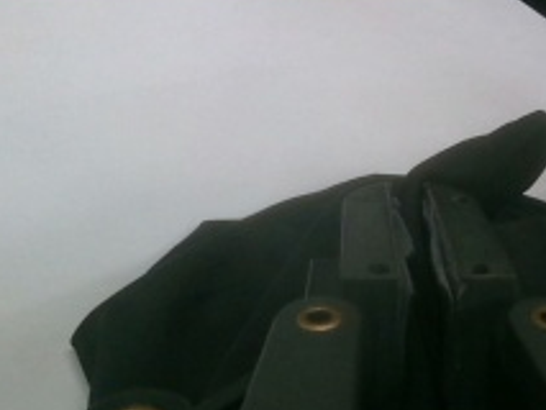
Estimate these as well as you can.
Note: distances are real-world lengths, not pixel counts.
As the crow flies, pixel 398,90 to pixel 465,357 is 309 mm.
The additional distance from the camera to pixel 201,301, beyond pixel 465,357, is 115 mm.
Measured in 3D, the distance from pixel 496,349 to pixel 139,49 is 289 mm.
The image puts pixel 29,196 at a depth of 231 mm.
